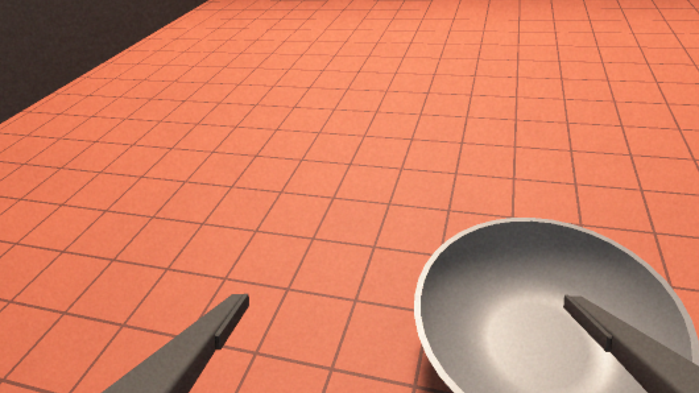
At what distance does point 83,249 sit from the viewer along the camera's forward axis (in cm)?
32.2

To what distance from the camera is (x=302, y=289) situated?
10.63 inches

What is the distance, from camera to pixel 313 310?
0.844 feet

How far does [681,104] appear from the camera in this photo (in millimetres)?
373

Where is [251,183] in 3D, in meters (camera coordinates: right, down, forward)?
(-0.078, -0.010, 0.358)

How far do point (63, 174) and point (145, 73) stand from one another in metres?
0.209

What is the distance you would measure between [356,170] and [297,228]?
7.4 centimetres

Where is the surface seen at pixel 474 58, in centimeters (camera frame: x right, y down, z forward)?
(14.2, -15.6, 49.2)

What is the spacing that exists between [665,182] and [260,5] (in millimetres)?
646

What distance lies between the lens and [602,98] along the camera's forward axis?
0.397 metres

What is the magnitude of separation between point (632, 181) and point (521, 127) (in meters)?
0.100

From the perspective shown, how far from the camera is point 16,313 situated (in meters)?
0.285

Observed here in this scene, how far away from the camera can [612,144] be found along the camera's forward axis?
1.122 ft

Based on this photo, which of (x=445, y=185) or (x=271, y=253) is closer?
(x=271, y=253)

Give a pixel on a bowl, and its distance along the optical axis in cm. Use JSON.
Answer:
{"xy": [528, 332], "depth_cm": 22.4}

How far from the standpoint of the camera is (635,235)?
26.9 centimetres
